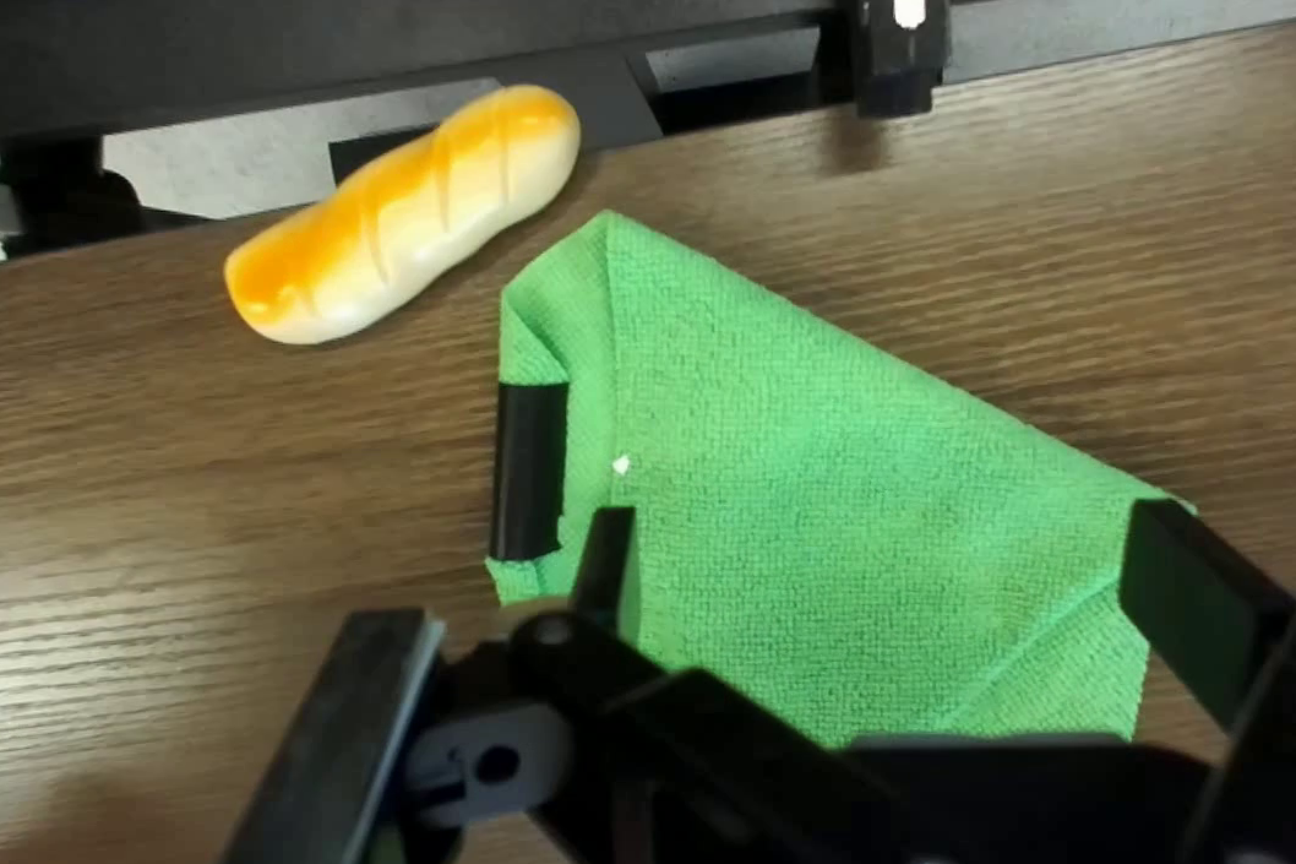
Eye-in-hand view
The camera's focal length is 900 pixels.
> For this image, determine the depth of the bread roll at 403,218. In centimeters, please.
The bread roll at 403,218 lies at roughly 23.5 cm from the camera.
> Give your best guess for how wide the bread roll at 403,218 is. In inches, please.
The span of the bread roll at 403,218 from edge to edge is 1.3 in.
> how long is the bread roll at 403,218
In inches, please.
At its longest, the bread roll at 403,218 measures roughly 4.1 in.
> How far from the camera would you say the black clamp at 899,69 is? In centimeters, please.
In camera coordinates, the black clamp at 899,69 has a depth of 21.2 cm.
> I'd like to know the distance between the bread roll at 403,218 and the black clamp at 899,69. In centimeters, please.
The bread roll at 403,218 and the black clamp at 899,69 are 13.1 cm apart.
